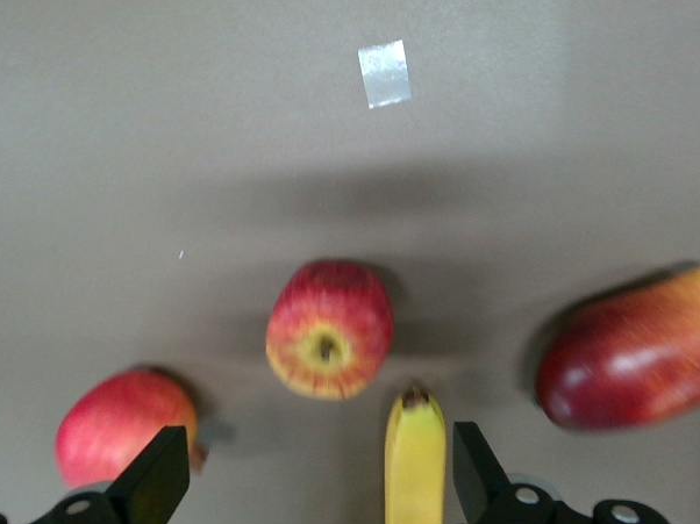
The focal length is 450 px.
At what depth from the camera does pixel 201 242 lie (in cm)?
27.7

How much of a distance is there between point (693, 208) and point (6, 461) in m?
0.50

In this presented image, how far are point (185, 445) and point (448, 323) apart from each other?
0.575 feet

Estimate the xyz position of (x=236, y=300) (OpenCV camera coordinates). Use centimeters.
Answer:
(-7.2, 2.4, 28.7)

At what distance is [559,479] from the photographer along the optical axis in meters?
0.31

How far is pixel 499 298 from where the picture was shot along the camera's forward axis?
0.27 m

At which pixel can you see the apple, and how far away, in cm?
[328,344], 22.5 cm

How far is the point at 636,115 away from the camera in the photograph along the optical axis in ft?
0.77

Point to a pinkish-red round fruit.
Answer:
(120, 428)

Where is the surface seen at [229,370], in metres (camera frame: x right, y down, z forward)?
(-0.081, 0.073, 0.304)

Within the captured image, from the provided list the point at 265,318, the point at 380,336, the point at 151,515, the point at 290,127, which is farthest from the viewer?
the point at 265,318

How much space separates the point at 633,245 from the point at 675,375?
0.07 meters

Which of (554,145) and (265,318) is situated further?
(265,318)

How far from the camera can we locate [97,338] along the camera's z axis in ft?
1.00

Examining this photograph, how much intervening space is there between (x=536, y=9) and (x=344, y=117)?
0.11 m

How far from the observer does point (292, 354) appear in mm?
226

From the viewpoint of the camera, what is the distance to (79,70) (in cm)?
25.2

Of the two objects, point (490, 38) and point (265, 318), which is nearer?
point (490, 38)

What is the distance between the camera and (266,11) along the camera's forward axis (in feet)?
0.77
